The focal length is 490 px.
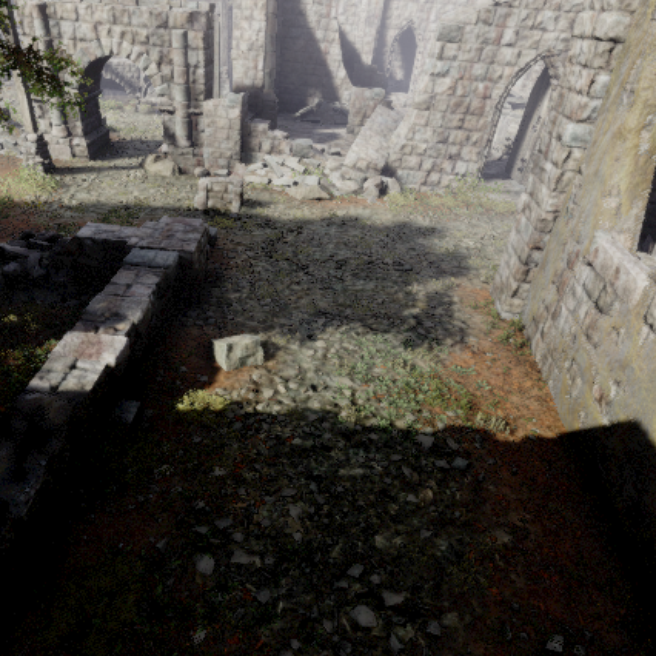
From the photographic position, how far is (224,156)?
18.1 meters

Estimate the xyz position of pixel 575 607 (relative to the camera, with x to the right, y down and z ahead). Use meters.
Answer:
(2.49, 2.84, 5.05)

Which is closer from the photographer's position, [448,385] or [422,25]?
[448,385]

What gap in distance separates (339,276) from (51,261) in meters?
6.13

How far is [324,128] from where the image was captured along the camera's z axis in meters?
24.4

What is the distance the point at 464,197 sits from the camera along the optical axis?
58.2 feet

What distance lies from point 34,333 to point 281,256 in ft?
19.0

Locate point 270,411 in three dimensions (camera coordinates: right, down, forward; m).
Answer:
(-0.86, 1.25, 7.15)

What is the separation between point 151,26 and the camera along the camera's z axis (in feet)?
53.5

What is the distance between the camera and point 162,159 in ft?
58.7

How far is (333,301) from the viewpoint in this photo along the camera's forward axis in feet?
34.3

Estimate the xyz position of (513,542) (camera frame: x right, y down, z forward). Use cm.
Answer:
(209, 245, 566)

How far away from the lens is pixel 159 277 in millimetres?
8189

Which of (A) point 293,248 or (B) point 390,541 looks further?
(A) point 293,248

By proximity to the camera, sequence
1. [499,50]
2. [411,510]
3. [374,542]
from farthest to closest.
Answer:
[499,50] > [411,510] > [374,542]

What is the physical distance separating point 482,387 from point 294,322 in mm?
3552

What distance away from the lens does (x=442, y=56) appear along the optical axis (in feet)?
54.5

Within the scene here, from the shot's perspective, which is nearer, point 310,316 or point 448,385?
point 448,385

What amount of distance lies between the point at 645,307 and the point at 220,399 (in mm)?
5486

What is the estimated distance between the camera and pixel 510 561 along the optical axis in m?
5.38

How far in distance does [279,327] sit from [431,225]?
791cm

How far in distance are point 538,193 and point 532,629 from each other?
24.8 ft

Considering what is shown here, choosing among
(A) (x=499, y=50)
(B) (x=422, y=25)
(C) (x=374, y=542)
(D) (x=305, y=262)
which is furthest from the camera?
(B) (x=422, y=25)
